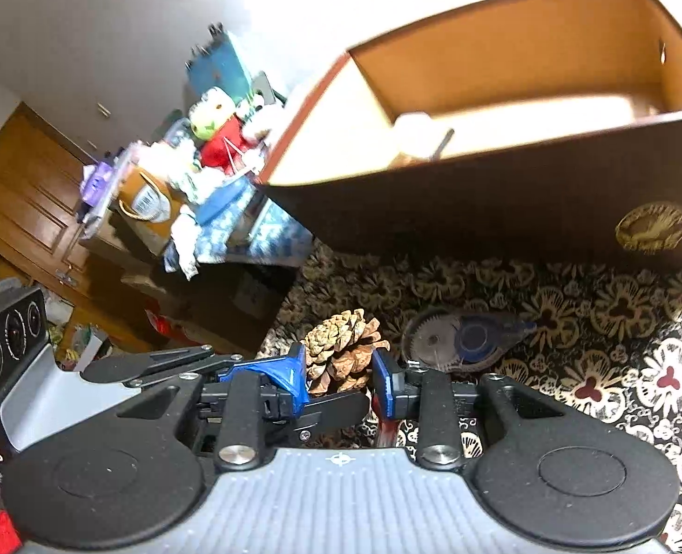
<question>How far back from the lens is the spot at x=261, y=198 in m? Answer in JSON.</question>
<answer>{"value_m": 0.532}</answer>
<question>How far is the spot at x=390, y=168 from me, looking through this camera in m? Answer in JSON.</question>
<answer>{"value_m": 0.156}</answer>
<question>depth from camera for the spot at x=589, y=271
Report lengths in m. Answer in JSON.</question>
<answer>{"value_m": 0.172}</answer>
<question>quick check: the spot at x=215, y=199 or the spot at x=611, y=215 closer to cam? Answer in JSON.</question>
<answer>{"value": "spot at x=611, y=215"}</answer>
